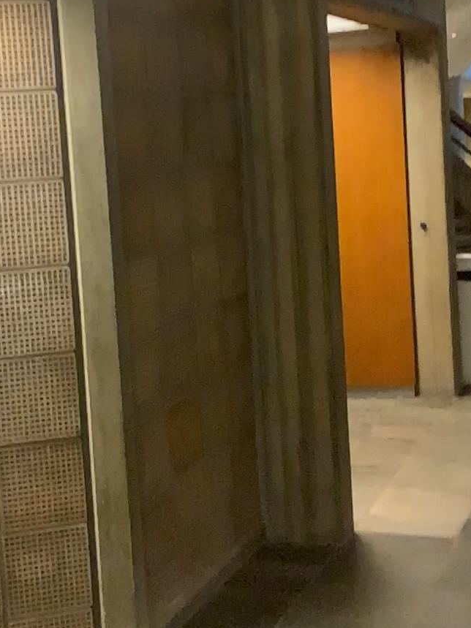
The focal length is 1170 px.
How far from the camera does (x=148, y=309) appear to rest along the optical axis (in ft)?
12.1

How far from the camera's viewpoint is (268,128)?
428 centimetres

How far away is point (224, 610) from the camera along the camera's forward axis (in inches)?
152

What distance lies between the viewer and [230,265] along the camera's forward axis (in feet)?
14.4

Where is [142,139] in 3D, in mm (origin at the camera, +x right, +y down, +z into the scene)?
(-289, -544, 3615)

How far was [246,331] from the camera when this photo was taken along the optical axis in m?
4.44

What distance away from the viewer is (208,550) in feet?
13.6

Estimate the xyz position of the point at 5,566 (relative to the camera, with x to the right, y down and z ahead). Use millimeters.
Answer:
(-660, 724, 3422)

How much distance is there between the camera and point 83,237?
10.8 feet

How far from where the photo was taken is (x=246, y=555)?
14.2 ft

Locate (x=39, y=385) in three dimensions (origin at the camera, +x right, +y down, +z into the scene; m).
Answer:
(-0.57, 0.21, 3.38)

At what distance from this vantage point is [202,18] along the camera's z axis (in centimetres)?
409
